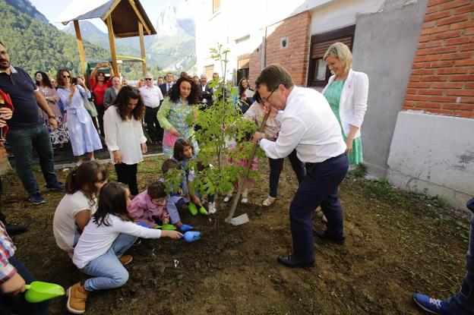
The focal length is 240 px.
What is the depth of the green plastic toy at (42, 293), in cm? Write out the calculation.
Edges: (24, 296), (64, 288)
True size ≈ 22.4 cm
Apparent size = √((64 - 24)² + (296 - 288)²) = 41 px
Distance = focal length · true size / apparent size = 240 · 22.4 / 41 = 131.1 cm
